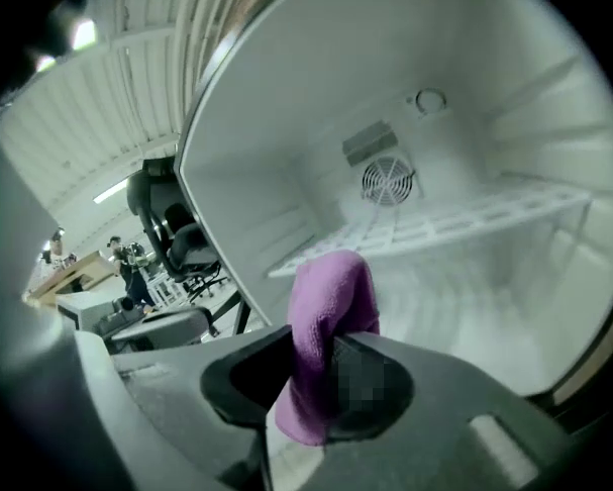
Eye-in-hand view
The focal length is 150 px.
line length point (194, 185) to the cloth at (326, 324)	22.8 cm.
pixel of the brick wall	No brick wall in this image.
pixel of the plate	Not found.
